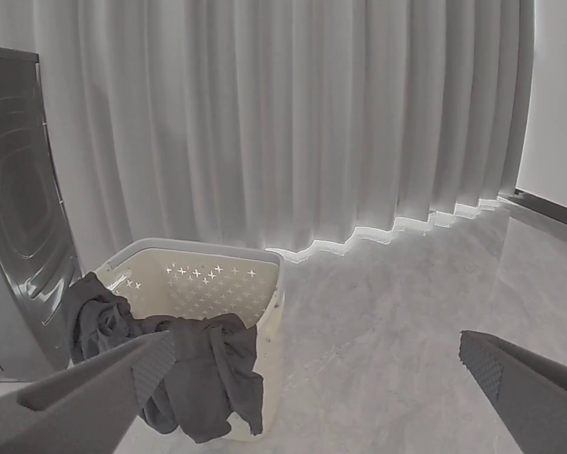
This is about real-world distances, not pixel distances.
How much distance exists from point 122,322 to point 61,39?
860 millimetres

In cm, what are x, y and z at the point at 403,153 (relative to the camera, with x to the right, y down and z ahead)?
(52.2, -31.4, 125.6)

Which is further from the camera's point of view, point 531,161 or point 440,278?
point 531,161

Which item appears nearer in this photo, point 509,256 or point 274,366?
point 274,366

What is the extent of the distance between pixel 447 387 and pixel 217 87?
1.102m

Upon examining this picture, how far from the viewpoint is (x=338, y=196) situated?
4.012ft

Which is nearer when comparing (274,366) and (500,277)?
(274,366)

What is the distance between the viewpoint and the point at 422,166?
1290 mm

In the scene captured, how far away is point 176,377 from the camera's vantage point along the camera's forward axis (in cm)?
42.0

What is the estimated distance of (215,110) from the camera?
987 mm

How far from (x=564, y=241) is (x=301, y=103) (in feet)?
4.641

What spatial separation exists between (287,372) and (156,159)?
31.22 inches

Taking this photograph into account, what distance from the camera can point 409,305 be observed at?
3.142ft

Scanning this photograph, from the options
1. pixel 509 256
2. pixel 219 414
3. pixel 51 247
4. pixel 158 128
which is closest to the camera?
pixel 219 414

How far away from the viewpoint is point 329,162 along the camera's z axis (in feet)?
3.837

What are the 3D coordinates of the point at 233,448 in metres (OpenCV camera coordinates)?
(-0.115, 0.476, 0.599)

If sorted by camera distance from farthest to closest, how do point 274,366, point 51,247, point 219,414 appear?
point 51,247 → point 274,366 → point 219,414

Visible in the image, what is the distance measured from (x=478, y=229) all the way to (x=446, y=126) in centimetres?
54.3

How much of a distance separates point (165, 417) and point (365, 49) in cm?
125.4

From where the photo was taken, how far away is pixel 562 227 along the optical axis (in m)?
1.272

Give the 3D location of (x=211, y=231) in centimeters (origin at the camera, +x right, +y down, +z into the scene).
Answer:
(-26.4, 1.9, 113.7)

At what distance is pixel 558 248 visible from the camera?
1.115 meters

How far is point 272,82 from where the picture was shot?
3.221 ft
